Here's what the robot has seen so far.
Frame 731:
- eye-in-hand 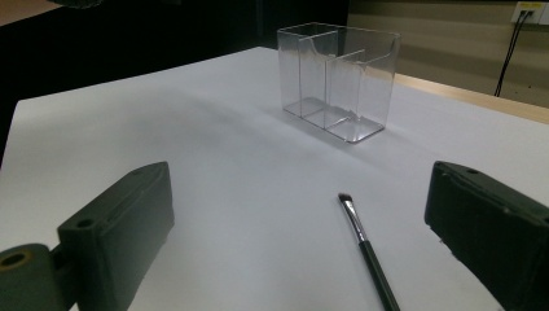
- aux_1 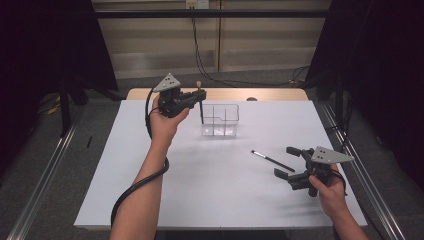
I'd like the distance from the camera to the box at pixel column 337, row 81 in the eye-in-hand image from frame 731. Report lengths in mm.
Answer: 274 millimetres
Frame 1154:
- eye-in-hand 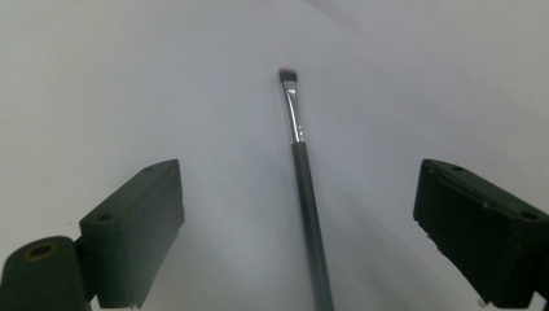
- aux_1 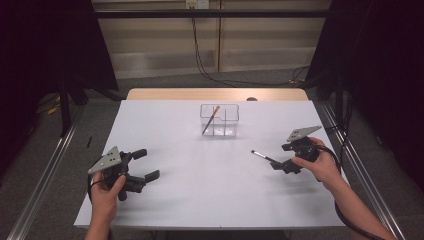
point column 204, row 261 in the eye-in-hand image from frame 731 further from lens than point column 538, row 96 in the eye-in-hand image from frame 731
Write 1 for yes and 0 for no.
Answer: 0
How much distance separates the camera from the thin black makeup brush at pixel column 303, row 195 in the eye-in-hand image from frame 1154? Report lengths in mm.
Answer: 135 millimetres
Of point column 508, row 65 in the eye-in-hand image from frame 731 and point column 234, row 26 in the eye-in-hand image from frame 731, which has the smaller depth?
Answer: point column 234, row 26 in the eye-in-hand image from frame 731
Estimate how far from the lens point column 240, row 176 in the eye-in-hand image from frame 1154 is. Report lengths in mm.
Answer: 144 millimetres
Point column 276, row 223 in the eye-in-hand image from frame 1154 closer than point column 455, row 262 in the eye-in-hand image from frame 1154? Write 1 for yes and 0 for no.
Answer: 0
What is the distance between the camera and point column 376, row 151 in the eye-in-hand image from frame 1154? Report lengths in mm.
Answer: 145 millimetres
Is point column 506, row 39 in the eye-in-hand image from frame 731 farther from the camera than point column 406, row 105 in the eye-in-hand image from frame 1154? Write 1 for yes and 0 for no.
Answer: 1
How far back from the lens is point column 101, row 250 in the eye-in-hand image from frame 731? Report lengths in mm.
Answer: 57 millimetres
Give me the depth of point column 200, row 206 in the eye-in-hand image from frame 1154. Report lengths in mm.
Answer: 140 millimetres
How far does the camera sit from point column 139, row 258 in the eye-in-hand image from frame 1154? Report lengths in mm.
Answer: 69 millimetres
